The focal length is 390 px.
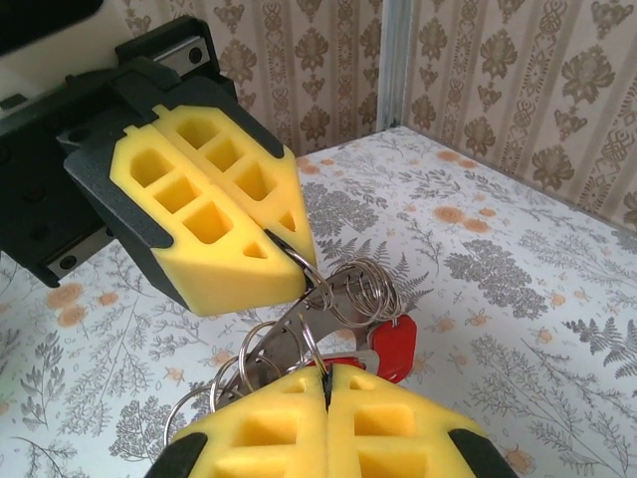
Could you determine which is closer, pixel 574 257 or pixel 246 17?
pixel 574 257

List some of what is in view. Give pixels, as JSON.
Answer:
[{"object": "curved silvery metal band", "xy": [299, 319]}]

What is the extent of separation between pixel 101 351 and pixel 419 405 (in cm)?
40.2

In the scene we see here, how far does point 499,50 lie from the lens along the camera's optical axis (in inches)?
23.94

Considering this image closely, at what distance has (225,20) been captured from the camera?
23.41 inches

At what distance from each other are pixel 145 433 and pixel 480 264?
0.388m

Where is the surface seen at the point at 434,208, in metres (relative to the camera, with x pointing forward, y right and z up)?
(0.557, 0.162, 0.043)

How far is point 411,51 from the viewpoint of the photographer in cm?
76.1

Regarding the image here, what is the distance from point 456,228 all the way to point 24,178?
487mm

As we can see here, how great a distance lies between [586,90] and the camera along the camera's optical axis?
1.708ft

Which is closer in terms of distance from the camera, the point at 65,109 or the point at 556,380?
the point at 65,109

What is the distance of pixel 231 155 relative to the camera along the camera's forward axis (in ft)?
0.391

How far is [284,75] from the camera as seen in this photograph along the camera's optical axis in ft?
2.270

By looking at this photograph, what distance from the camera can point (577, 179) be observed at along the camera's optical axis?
22.48 inches

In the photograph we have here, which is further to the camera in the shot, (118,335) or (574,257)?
(574,257)

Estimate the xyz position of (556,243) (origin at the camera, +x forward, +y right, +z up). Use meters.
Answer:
(0.488, 0.298, -0.006)

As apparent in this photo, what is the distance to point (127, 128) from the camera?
110 millimetres

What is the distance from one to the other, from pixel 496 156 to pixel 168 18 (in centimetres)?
56.9
